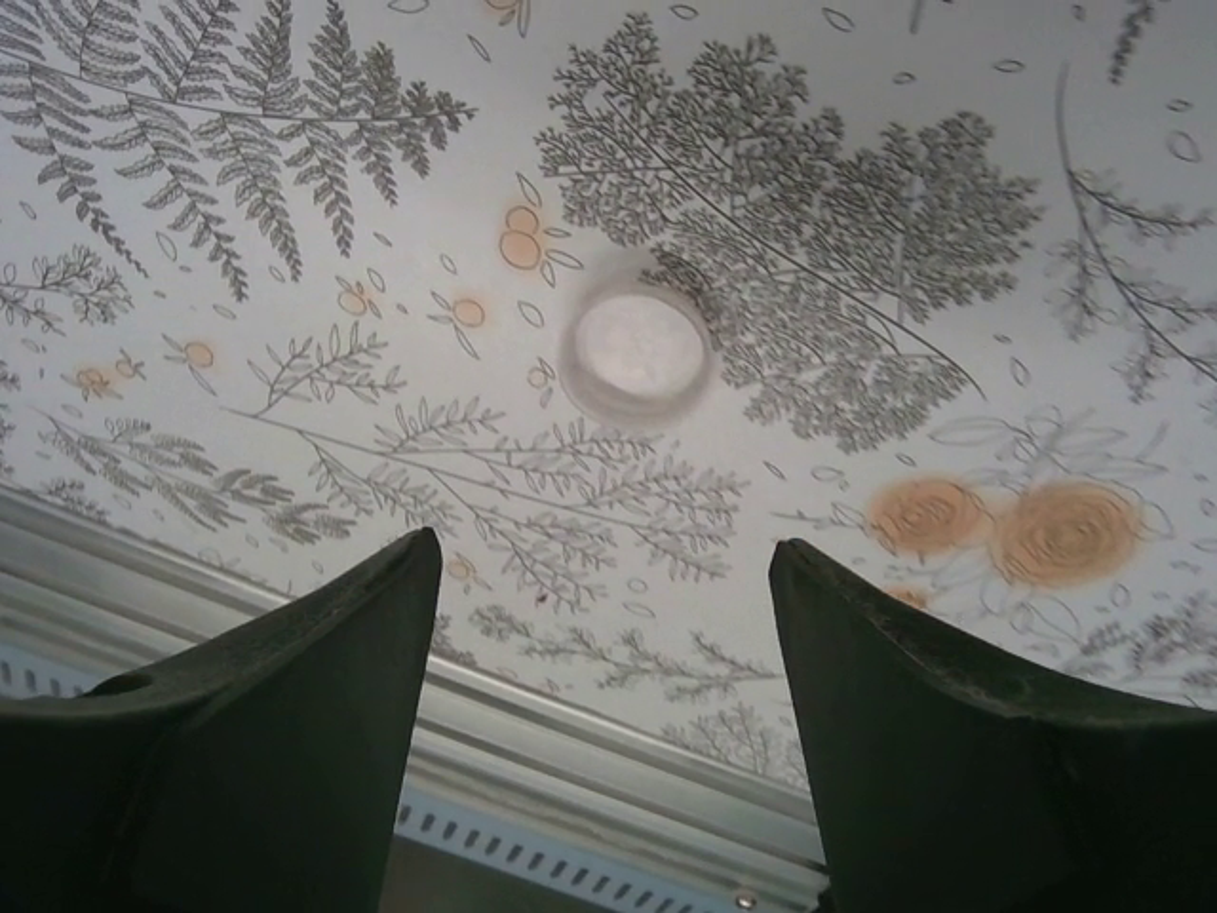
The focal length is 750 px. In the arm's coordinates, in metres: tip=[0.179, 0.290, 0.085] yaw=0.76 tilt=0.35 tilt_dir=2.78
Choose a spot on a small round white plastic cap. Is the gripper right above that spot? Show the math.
Small round white plastic cap: at (637, 349)
Going straight down, the gripper lands at: (648, 384)
Error right in the image ≈ -0.003 m
Error up in the image ≈ 0.011 m
Image right, in the arm's axes = (cos(yaw), sin(yaw)) = (cos(0.76), sin(0.76)) = (0.725, 0.689)
Image up, in the arm's axes = (-sin(yaw), cos(yaw)) = (-0.689, 0.725)
Move = error right × image right + error up × image up = -0.003 × (0.725, 0.689) + 0.011 × (-0.689, 0.725) = (-0.010, 0.006) m
Target = tip + move = (0.179, 0.290) + (-0.010, 0.006) = (0.169, 0.296) m
Length of the move = √((-0.010)² + 0.006²) = 0.012 m
Lined up (within 0.02 m)? 0.012 < 0.02, so yes
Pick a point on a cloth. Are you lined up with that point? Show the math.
Cloth: at (229, 248)
Going straight down, the gripper lands at: (648, 384)
Error right in the image ≈ -0.119 m
Error up in the image ≈ 0.034 m
Image right, in the arm's axes = (cos(yaw), sin(yaw)) = (cos(0.76), sin(0.76)) = (0.725, 0.689)
Image up, in the arm's axes = (-sin(yaw), cos(yaw)) = (-0.689, 0.725)
Move = error right × image right + error up × image up = -0.119 × (0.725, 0.689) + 0.034 × (-0.689, 0.725) = (-0.110, -0.057) m
Target = tip + move = (0.179, 0.290) + (-0.110, -0.057) = (0.069, 0.233) m
Length of the move = √((-0.110)² + (-0.057)²) = 0.124 m
Lined up (within 0.02 m)? 0.124 ≥ 0.02, so no
